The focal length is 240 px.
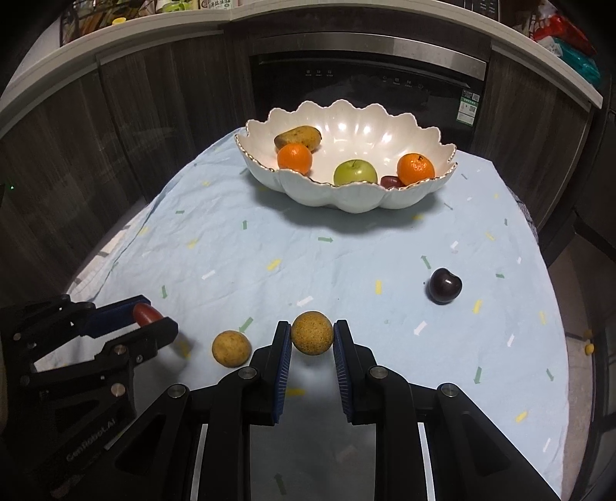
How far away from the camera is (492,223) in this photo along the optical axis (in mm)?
241

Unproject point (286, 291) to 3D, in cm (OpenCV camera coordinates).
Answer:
(-2.1, 2.3, 19.7)

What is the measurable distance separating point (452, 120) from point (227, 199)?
0.517 m

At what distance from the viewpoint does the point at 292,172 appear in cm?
18.6

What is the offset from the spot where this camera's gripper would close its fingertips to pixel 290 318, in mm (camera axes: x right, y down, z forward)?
(-17, 5, 52)

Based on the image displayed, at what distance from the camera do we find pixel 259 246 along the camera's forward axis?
231 mm

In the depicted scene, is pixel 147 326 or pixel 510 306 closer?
pixel 147 326

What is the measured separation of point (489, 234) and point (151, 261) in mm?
396

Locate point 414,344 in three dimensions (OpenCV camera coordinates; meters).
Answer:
(0.079, 0.060, 0.162)

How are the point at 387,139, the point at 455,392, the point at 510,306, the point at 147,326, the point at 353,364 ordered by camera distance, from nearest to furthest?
the point at 455,392 < the point at 353,364 < the point at 147,326 < the point at 510,306 < the point at 387,139

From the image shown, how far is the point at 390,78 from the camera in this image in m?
0.392

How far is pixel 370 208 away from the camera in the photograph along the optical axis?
21.6 centimetres

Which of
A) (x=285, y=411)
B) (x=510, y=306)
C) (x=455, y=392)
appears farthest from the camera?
(x=510, y=306)

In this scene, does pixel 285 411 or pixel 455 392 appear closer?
pixel 455 392

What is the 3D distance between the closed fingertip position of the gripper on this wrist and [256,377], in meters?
0.057

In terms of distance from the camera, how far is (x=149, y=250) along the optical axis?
231 mm

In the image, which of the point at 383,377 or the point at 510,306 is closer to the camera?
the point at 383,377

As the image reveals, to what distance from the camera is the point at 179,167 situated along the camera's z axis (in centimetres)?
46.3

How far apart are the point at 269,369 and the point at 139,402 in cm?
14.7

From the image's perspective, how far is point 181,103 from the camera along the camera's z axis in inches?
15.01

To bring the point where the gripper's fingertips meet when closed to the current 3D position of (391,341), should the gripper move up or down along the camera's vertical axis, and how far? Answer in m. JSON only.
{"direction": "down", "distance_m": 0.021}

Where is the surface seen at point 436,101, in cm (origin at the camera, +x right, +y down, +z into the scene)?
(28.5, -36.9, 38.9)

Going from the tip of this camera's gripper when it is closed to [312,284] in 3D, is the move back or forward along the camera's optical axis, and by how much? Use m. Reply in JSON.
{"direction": "forward", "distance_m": 0.072}

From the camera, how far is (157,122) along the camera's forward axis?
351 mm

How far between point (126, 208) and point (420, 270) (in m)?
0.512

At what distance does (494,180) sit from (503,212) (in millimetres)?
93

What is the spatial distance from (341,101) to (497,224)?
0.320m
